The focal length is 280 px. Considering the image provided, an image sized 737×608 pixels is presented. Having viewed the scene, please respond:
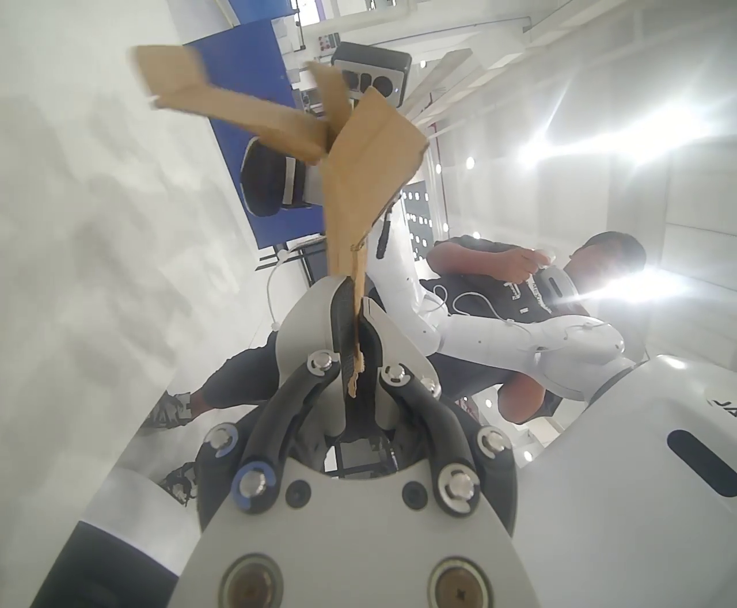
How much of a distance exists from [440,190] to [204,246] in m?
8.298

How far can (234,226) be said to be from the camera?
0.448 meters

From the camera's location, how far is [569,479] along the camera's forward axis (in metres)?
0.290

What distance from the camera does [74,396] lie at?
137 millimetres

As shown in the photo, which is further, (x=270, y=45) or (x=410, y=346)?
(x=270, y=45)

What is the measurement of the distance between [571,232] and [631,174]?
1258 mm

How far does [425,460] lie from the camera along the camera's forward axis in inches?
2.60

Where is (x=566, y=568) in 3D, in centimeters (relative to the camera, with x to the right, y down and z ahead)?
(19.5, 24.8, 23.0)

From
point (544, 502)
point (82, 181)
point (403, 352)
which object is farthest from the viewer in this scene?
point (544, 502)

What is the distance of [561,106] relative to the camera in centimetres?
434.4

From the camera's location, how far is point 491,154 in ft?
19.506

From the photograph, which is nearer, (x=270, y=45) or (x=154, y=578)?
(x=154, y=578)

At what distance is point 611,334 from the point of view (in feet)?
1.351

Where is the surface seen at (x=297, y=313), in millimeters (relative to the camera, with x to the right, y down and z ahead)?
(-25, 4, 113)

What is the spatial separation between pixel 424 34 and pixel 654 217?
4.688 m

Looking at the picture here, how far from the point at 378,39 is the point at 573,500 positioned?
6487 mm

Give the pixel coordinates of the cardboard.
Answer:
[352,189]

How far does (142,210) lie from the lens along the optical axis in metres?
0.232
